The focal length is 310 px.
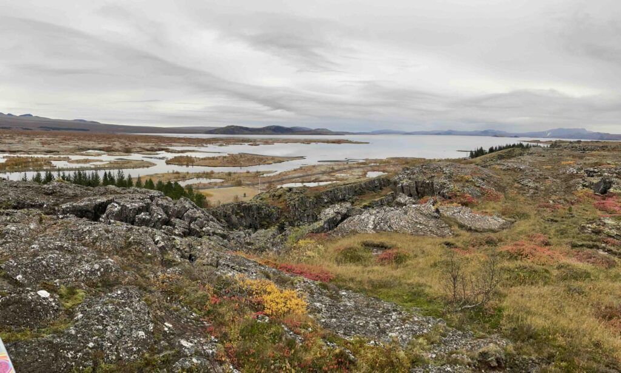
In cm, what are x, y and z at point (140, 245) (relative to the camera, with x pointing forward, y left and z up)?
(1598, 885, -304)

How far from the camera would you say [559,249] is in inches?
1033

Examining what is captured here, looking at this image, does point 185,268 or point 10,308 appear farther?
point 185,268

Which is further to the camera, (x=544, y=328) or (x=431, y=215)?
(x=431, y=215)

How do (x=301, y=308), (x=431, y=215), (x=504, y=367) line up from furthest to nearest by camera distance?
(x=431, y=215), (x=301, y=308), (x=504, y=367)

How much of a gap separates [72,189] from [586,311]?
121ft

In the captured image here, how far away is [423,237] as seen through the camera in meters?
32.8

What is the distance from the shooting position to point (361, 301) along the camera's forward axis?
54.1ft

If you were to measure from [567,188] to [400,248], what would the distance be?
41257 millimetres

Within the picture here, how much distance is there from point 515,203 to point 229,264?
1720 inches

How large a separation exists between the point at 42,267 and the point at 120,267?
270 centimetres

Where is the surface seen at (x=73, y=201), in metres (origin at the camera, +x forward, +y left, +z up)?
(24.33, 18.80, -1.22)

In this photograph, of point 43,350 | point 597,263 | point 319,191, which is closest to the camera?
point 43,350

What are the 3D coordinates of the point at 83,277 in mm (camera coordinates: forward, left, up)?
(11555, 8541, -3432)

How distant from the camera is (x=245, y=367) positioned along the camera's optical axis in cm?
926

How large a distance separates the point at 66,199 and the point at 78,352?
22.1 m

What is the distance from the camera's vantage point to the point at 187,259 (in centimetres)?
1745

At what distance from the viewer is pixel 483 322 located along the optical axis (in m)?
13.9

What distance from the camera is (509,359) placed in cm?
1123

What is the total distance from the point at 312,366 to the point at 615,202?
1978 inches

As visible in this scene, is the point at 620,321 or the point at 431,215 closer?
the point at 620,321

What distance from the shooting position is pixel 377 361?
34.5 feet

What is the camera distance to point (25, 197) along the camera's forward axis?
22969mm
